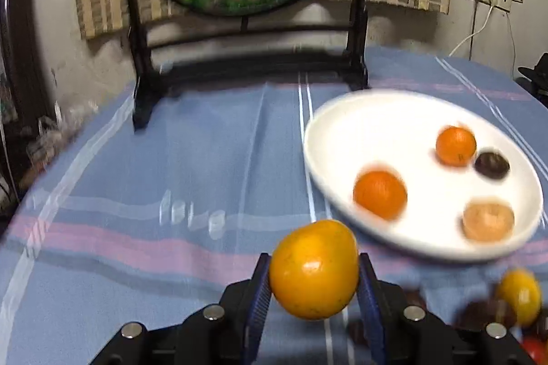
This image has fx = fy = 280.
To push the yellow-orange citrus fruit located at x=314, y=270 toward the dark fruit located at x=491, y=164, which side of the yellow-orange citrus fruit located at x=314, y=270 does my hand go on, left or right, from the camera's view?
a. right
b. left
b
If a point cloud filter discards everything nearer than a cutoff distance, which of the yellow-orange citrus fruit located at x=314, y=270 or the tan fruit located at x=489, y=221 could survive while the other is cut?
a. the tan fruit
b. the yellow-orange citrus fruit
a
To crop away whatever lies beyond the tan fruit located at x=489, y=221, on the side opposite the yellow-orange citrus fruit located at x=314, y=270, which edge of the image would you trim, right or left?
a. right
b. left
a
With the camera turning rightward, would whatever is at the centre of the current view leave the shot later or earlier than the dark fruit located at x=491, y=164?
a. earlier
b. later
a
